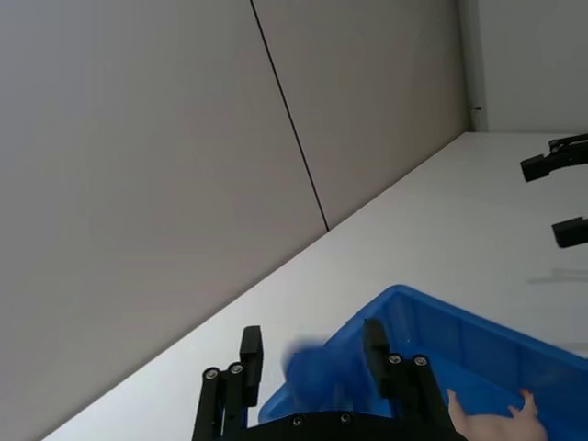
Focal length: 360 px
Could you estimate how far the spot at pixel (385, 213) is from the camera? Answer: 59.1 centimeters.
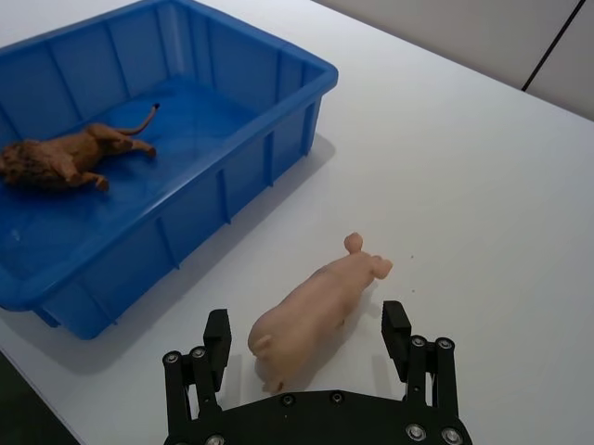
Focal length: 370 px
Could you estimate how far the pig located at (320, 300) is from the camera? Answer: 17.7 centimeters.
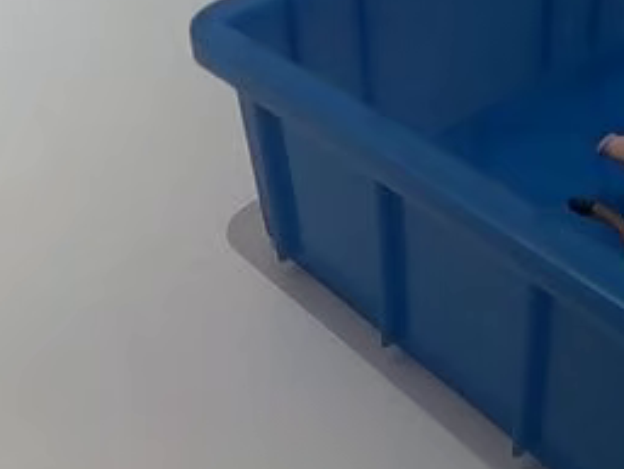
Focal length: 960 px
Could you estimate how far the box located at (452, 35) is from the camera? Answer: 29.3 centimeters.
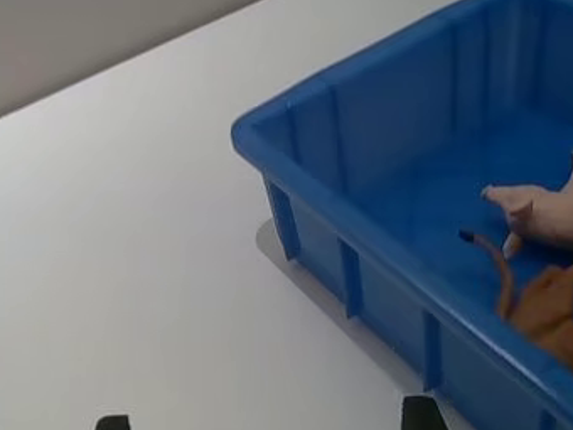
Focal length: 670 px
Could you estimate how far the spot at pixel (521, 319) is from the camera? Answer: 24.8 centimeters.
